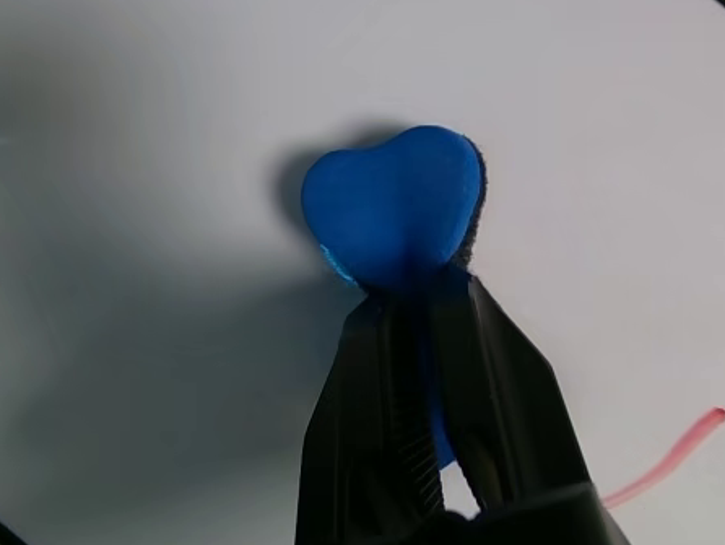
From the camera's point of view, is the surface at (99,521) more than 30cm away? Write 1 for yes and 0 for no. 0
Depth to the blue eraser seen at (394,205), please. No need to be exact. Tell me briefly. The camera is 13cm from the blue eraser seen at (394,205).
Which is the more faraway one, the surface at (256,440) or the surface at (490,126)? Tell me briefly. Farther: the surface at (256,440)
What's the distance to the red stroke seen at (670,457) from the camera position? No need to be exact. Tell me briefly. The camera is 16cm from the red stroke seen at (670,457).
